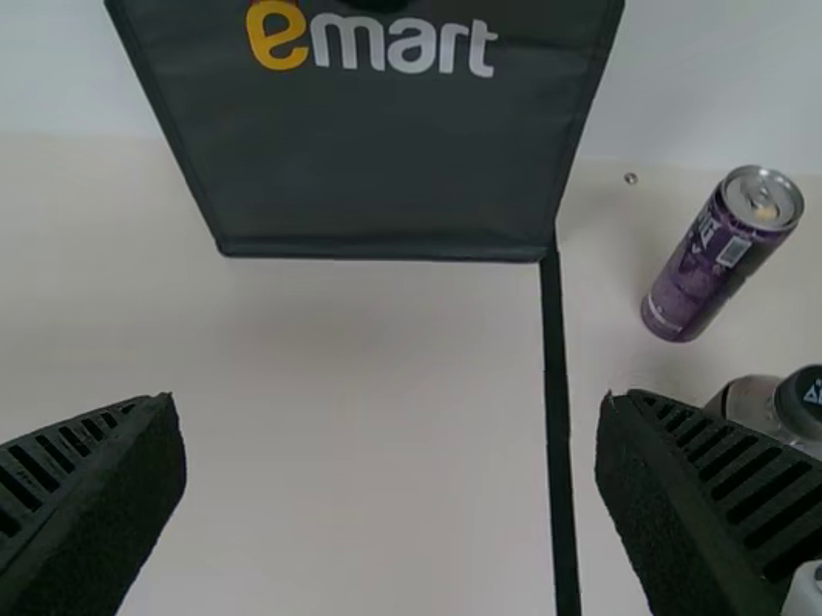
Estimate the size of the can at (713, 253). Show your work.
Real span ~ 15.7 cm
Edge pixels: (648, 326), (786, 174)
Span in the image = sqrt((786 - 648)**2 + (326 - 174)**2) = 205 px
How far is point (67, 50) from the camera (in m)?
0.512
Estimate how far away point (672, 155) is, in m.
0.599
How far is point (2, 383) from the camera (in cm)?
48.0
